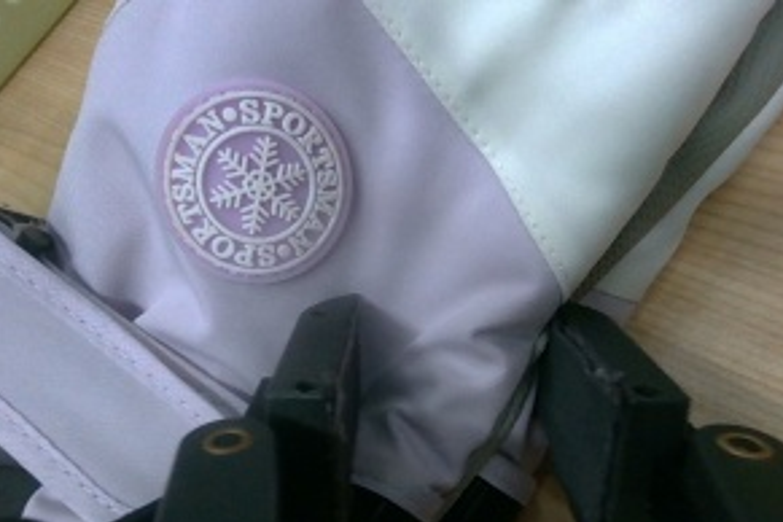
If you number the objects in this photo along a horizontal line so that the lilac cuff gets a larger number than the round snowflake badge, do you start counting from the right or left? Answer in JSON. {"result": "left"}
For someone opposite the camera, to bring the lilac cuff closer to the round snowflake badge, should I say move it to your right or left? Answer in JSON. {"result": "right"}
Compared with the lilac cuff, does the round snowflake badge have more room between it and the photo's top edge? Answer in JSON. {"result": "no"}
